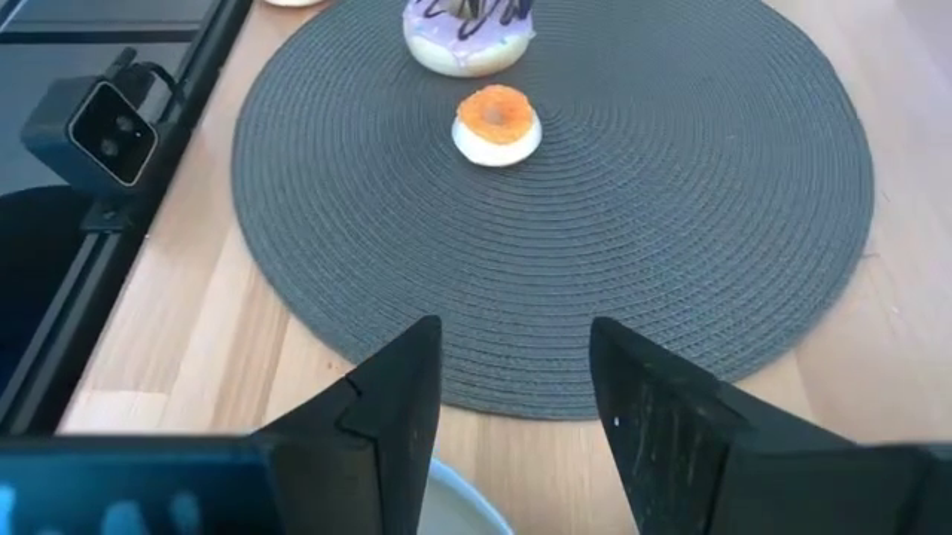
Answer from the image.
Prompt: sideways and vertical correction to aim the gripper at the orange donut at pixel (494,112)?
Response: left by 0.001 meters, up by 0.043 meters

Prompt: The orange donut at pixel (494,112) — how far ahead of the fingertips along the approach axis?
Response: about 0.176 meters

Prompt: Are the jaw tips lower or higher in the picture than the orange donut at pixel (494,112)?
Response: lower

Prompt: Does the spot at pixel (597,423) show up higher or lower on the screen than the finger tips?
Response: lower

